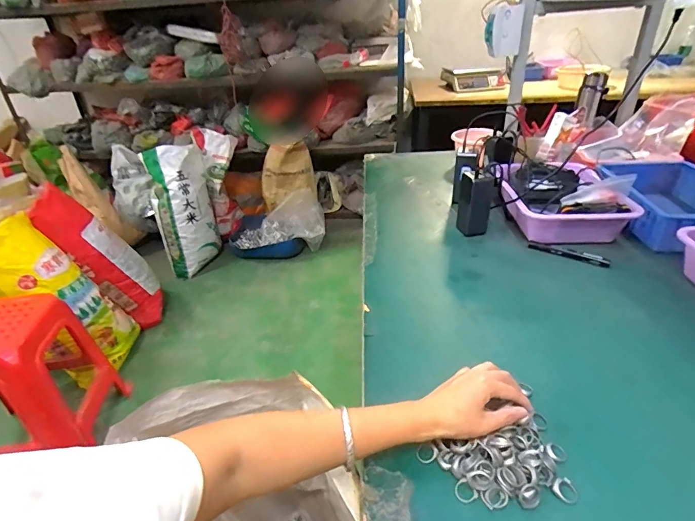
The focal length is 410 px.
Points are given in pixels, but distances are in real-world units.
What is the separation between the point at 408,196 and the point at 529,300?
51.3 centimetres

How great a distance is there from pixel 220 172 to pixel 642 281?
81.36 inches

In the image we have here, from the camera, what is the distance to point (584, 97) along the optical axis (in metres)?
1.246

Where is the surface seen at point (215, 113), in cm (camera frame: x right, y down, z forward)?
(-87.0, -97.1, 267.2)

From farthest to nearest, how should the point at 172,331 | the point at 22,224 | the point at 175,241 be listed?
the point at 175,241 > the point at 172,331 > the point at 22,224

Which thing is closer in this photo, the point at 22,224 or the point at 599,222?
the point at 599,222

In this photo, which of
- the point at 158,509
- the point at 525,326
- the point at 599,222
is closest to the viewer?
the point at 158,509

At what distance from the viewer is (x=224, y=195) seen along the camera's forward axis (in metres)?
2.370

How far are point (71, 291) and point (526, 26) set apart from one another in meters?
1.743

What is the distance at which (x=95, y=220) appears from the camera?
1.770 m

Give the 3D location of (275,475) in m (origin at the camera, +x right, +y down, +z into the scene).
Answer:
(-0.067, 0.199, 0.377)

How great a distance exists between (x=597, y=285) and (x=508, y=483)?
1.519 feet

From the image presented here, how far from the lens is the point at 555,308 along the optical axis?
0.676m

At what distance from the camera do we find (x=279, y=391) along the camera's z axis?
2.003 feet

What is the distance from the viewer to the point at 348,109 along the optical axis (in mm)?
2407

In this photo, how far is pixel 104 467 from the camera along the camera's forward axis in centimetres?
25.2

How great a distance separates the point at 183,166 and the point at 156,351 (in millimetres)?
980

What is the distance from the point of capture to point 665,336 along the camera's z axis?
609 millimetres

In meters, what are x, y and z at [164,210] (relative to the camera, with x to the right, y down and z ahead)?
(-0.979, -0.266, 2.160)

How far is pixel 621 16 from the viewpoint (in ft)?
7.091

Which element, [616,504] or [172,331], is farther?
[172,331]

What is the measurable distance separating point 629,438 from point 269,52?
96.82 inches

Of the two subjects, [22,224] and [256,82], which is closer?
[22,224]
